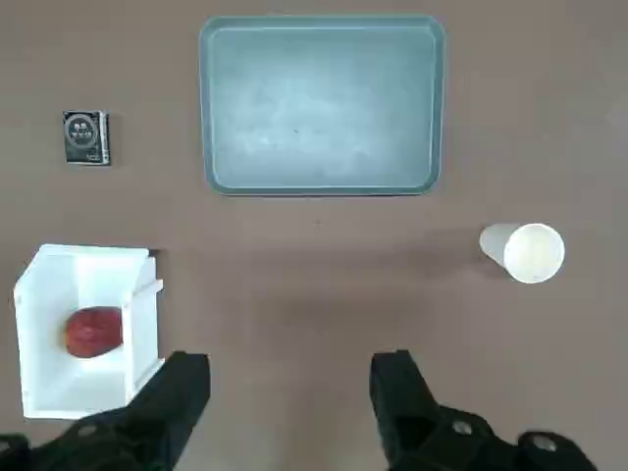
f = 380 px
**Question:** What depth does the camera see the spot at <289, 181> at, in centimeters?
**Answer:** Approx. 57.4 cm

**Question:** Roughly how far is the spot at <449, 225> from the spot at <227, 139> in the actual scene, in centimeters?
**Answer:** Approx. 36.2 cm

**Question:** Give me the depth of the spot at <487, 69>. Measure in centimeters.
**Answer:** Approx. 54.8 cm

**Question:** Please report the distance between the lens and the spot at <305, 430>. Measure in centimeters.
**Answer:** Approx. 64.3 cm

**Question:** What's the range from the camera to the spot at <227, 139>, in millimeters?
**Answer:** Approx. 565 mm

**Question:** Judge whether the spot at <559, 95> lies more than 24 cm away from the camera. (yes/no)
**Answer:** Yes

